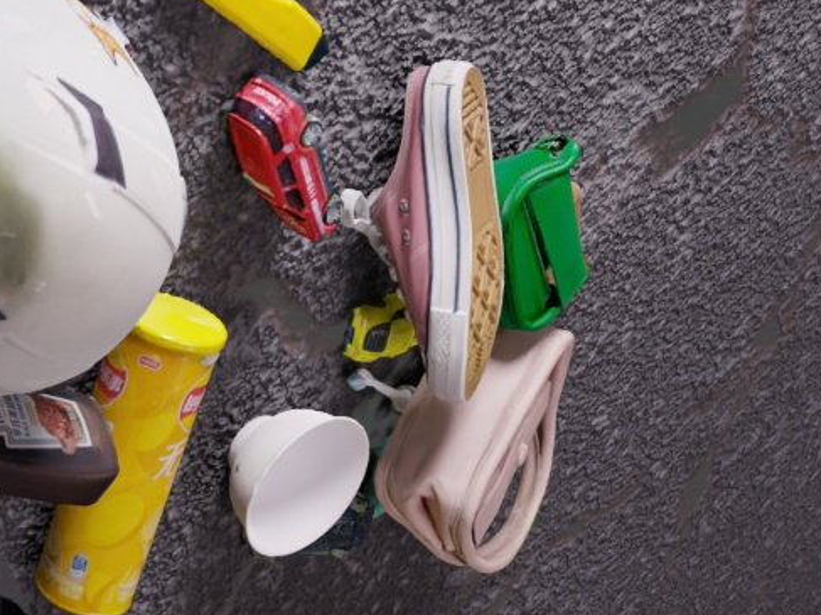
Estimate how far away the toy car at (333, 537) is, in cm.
123.2
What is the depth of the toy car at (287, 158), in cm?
97.1
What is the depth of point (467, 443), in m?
1.236
